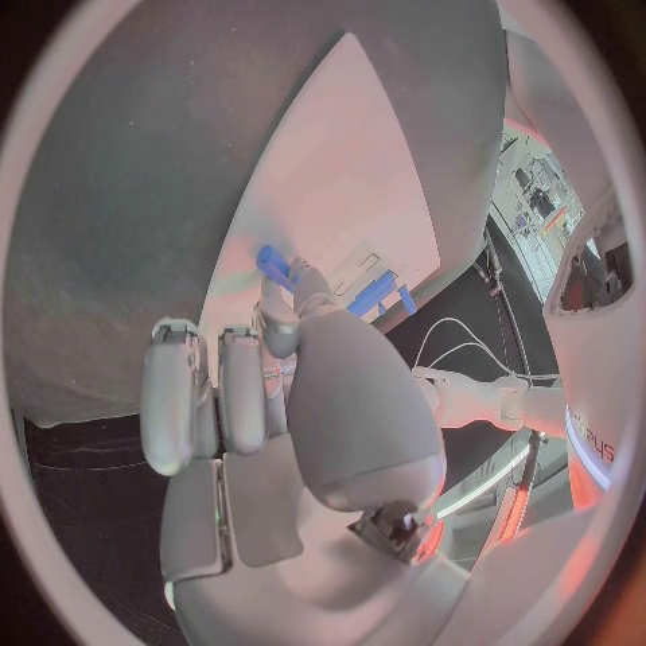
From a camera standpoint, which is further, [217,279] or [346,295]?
[346,295]

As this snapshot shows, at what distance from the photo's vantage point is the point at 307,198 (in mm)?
99

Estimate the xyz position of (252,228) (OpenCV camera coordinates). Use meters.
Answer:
(-0.038, -0.045, 0.099)

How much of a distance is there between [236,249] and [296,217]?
0.042 metres

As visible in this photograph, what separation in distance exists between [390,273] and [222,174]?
0.582 feet

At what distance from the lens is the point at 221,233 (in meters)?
0.095

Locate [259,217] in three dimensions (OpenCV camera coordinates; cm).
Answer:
(-3.3, -4.9, 9.5)

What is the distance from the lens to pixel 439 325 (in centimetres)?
65.0

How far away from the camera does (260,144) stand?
0.220ft

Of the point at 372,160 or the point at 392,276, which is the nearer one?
the point at 372,160

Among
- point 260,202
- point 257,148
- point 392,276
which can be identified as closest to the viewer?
point 257,148

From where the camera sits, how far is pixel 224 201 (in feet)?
0.265

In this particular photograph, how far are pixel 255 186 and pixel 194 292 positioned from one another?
0.269ft

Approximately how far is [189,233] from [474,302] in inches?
34.15

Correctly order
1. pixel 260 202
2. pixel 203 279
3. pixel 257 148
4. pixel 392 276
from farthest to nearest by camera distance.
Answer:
pixel 392 276 > pixel 203 279 > pixel 260 202 > pixel 257 148

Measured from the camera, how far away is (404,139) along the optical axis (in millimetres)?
86

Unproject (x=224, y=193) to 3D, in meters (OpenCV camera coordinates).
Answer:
(-0.048, -0.054, 0.077)

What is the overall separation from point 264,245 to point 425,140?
0.436 ft

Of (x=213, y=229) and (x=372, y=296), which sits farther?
(x=372, y=296)

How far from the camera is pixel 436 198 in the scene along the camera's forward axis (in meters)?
0.150

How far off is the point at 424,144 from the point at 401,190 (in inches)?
1.41

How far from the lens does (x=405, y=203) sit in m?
0.138

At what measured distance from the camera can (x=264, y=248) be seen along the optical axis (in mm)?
114
